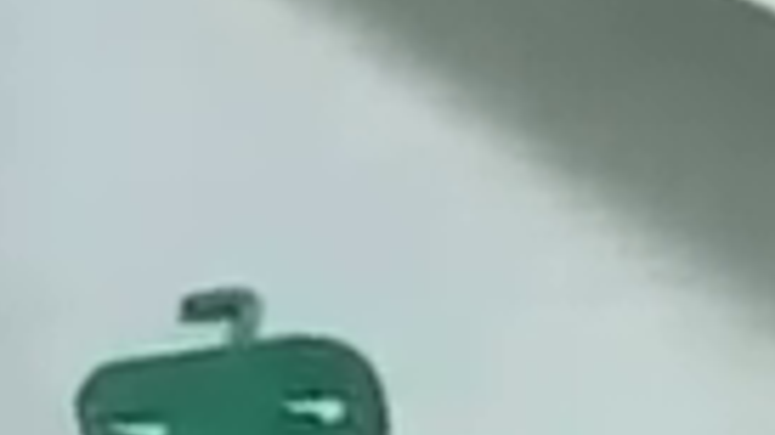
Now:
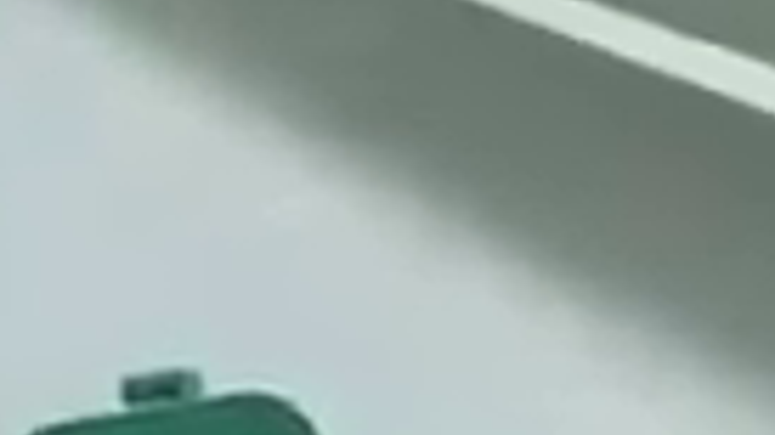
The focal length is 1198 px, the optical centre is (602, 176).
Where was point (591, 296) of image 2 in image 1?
[647, 229]
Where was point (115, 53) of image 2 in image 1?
out of view
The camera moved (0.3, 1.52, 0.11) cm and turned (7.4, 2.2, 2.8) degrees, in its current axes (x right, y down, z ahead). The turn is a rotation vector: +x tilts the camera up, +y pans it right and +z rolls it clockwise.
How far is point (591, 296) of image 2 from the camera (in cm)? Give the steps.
Match in image 1: (647, 229)
Lens distortion: small
Corrected for the turn = (647, 229) rotated by (-7.4, -2.2, -2.8) degrees = (608, 384)
Shift in y = 384 - 296 = 88 px
Pixels from centre = 384 - 176 = 208 px
Depth = (focal length × move down - pixels from centre × move ahead) / shift = (1198 × 1.52 - 208 × 0.11) / 88 = (1820.96 - 22.88) / 88 = 1798.08 / 88 = 20.4 cm
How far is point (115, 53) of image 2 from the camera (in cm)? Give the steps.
Match in image 1: out of view, so can't triangulate
Depth by eye ≈ 31.4 cm
